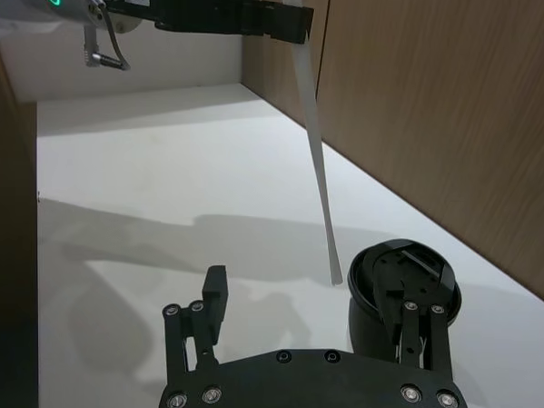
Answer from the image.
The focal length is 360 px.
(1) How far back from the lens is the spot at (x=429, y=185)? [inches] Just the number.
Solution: 20.5
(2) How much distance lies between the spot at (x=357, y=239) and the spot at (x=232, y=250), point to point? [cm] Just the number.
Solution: 16.9
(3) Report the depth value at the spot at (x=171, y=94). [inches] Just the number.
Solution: 33.1
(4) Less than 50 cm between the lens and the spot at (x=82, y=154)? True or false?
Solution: False.
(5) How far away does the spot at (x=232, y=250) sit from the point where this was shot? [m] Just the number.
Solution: 0.442
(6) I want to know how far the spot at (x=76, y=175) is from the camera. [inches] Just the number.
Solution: 21.7
